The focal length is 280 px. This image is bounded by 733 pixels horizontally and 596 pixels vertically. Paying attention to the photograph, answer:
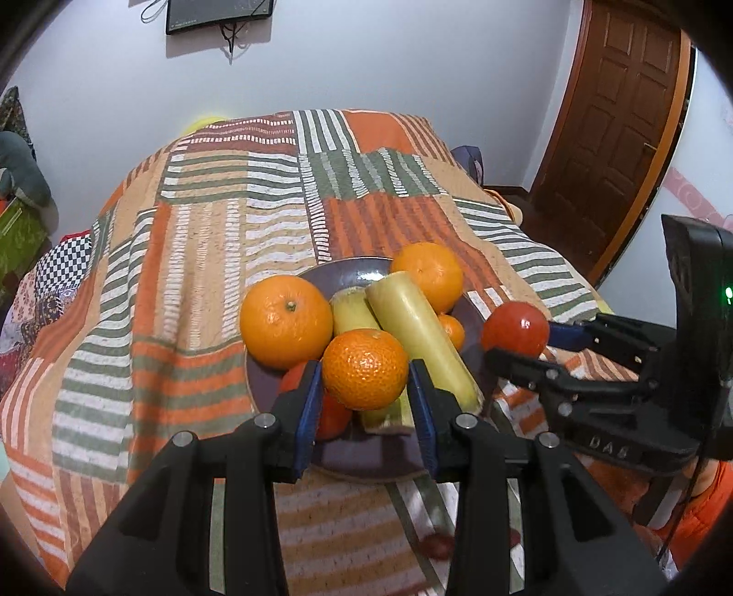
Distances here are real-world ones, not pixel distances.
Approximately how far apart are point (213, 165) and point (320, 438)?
14.10 inches

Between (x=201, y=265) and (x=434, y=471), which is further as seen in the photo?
(x=201, y=265)

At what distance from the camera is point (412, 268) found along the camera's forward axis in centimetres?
21.7

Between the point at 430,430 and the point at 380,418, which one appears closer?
the point at 430,430

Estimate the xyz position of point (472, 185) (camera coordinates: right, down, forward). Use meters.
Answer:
(0.198, -0.208, 0.478)

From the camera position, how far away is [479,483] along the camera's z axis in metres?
0.052

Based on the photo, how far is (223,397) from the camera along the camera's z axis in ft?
0.591

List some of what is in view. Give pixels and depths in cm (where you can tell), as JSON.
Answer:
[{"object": "mandarin", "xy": [364, 369], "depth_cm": 10.4}, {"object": "dark plate", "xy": [347, 275], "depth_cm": 25.5}, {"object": "brown door", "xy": [614, 120]}, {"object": "patchwork bedspread", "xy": [229, 220], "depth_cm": 29.2}]

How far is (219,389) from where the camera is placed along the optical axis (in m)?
0.185

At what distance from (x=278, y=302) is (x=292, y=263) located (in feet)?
0.343

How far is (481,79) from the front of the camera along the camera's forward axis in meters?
1.118

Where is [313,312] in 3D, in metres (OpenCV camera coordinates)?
(-0.035, 0.011, 0.183)

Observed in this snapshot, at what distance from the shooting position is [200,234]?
0.905ft

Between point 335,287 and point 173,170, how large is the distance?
0.950ft

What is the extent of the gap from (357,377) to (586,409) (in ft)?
0.330

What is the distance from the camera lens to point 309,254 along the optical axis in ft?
0.929

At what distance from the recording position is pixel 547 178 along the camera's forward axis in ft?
5.457

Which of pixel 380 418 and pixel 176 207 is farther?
pixel 176 207
